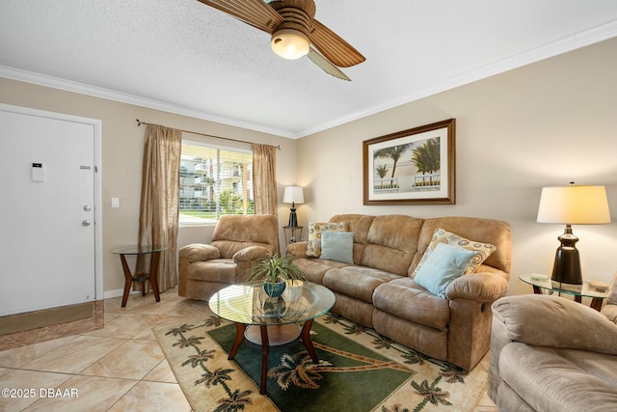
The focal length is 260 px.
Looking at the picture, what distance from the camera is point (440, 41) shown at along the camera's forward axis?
222 centimetres

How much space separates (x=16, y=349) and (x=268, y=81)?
330 centimetres

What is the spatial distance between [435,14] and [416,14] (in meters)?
0.13

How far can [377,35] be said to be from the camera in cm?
214

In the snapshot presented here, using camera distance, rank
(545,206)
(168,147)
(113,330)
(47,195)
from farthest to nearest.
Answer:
(168,147), (47,195), (113,330), (545,206)

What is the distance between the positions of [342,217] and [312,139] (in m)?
1.72

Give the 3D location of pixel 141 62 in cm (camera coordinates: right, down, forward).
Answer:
(-165, -142, 257)

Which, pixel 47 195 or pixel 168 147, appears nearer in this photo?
pixel 47 195

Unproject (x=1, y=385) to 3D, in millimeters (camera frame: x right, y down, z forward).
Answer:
(-1996, 1166, 1690)

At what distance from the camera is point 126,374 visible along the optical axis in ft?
5.95

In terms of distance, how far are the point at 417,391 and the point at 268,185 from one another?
3.63 meters

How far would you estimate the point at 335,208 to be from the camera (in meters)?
4.30

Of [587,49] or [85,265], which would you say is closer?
[587,49]

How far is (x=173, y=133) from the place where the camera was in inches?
145

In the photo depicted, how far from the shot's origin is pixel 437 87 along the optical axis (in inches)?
118

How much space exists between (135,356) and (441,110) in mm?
3800

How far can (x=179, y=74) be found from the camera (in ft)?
9.20

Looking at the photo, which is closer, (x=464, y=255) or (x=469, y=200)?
(x=464, y=255)

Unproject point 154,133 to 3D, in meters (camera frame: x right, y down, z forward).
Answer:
(-2.08, -0.98, 3.52)

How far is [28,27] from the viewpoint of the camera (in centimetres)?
209

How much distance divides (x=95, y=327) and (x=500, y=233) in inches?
153

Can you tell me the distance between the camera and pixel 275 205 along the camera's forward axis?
4.69 m

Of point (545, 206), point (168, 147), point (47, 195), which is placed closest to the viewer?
point (545, 206)
